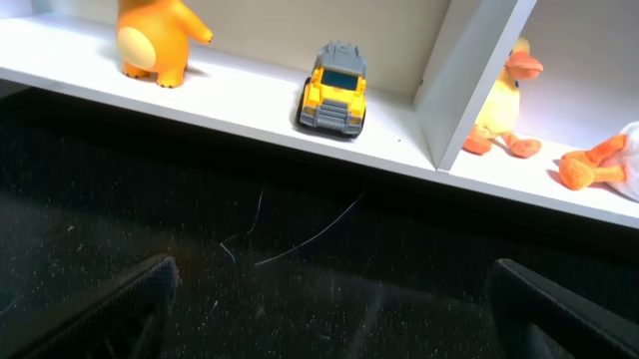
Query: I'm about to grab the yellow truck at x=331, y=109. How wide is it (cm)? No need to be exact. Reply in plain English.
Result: A grasp on the yellow truck at x=331, y=109 requires a jaw opening of about 5 cm.
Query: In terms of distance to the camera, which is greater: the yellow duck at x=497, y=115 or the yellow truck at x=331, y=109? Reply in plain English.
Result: When the yellow duck at x=497, y=115 and the yellow truck at x=331, y=109 are compared by camera distance, the farther is the yellow duck.
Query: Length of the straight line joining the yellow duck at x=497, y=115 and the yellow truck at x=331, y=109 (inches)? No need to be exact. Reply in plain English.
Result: The Euclidean distance from the yellow duck at x=497, y=115 to the yellow truck at x=331, y=109 measures 8 in.
